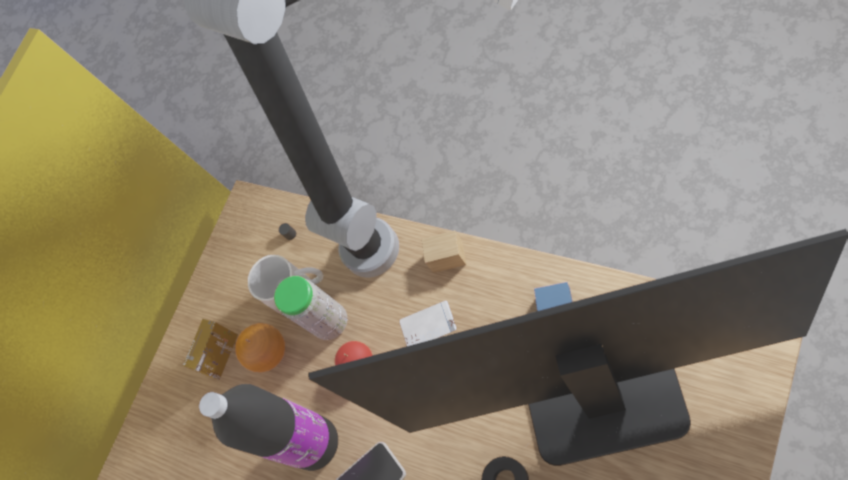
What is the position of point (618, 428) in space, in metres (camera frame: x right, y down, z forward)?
(0.279, 0.270, 1.141)

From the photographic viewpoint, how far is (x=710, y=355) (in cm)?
105.8

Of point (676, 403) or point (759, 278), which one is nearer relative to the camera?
point (759, 278)

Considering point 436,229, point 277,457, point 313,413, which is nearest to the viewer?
point 277,457

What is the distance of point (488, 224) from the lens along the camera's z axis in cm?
211.0

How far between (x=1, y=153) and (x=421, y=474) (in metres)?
0.793

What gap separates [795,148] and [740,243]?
281mm

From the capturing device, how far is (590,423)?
1155 mm

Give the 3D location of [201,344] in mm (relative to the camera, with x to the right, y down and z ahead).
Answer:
(-372, 175, 1332)

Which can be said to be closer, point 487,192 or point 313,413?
point 313,413

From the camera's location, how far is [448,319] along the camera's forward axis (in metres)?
1.296

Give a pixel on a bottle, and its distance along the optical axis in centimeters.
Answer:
(271,427), 107.6 centimeters

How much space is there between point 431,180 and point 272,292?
89.2 cm

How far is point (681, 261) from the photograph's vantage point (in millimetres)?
1914

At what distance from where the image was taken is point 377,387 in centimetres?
93.5

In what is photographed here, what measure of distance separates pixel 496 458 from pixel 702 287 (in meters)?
0.482

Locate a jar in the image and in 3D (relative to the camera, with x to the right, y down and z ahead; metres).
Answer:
(310, 307), at (-0.176, 0.104, 1.231)

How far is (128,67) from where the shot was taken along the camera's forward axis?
2.770 m

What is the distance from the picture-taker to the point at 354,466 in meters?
1.241
